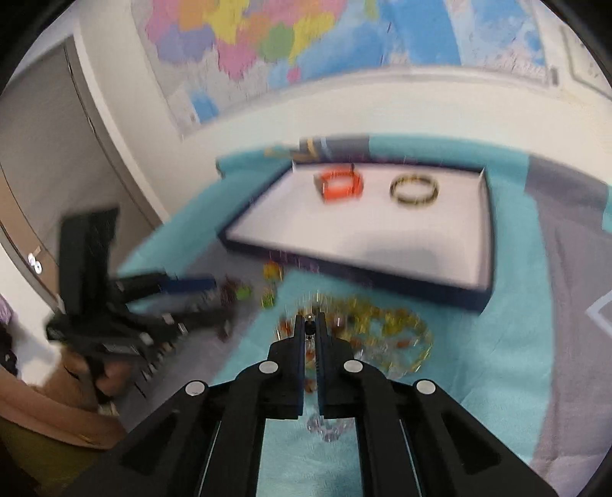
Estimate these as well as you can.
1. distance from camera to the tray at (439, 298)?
15.1 cm.
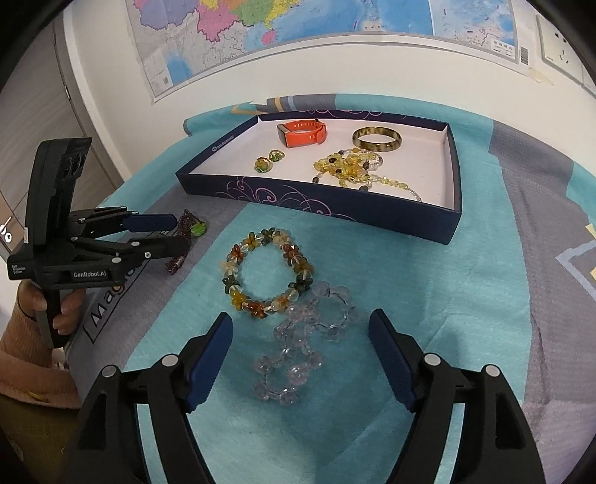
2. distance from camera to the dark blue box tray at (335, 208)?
16.9 cm.
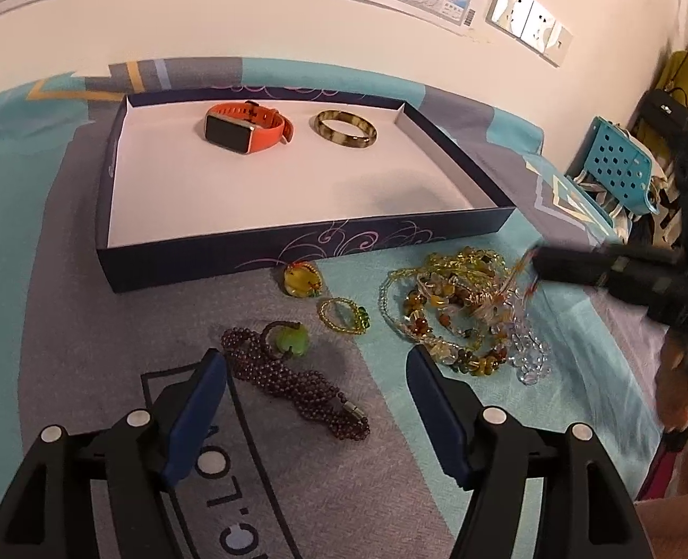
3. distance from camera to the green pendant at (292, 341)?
14.4 cm.
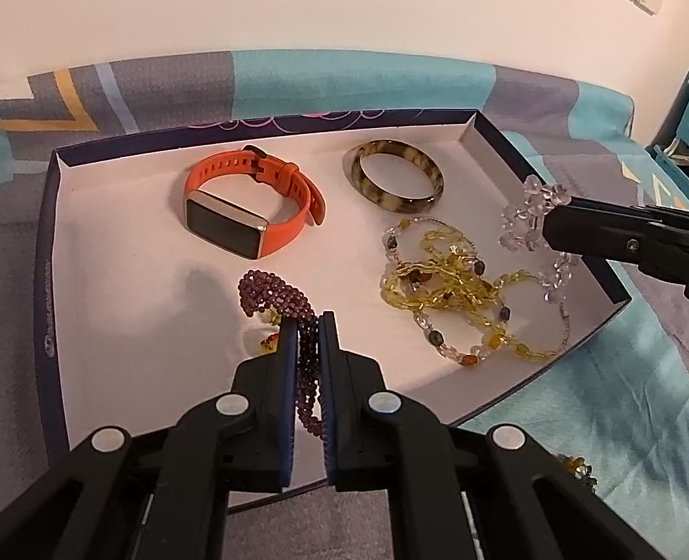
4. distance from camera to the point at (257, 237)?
17.9 cm.
